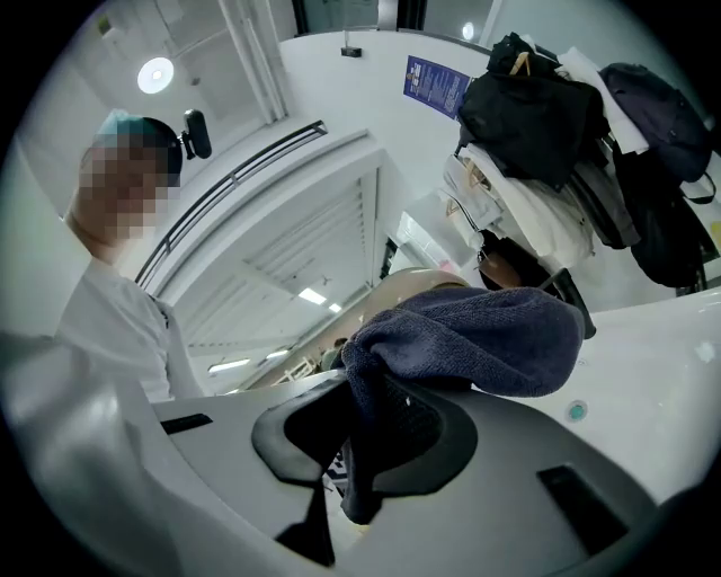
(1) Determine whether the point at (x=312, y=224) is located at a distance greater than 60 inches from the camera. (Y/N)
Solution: Y.
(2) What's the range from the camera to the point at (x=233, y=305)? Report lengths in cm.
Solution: 229.8 centimetres.
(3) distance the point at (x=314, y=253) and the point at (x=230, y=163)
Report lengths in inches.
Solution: 80.0 inches.
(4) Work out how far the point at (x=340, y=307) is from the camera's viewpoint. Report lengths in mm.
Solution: 5332 millimetres.
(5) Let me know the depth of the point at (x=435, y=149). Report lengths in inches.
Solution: 39.8 inches.
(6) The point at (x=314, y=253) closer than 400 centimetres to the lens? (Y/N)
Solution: Y.
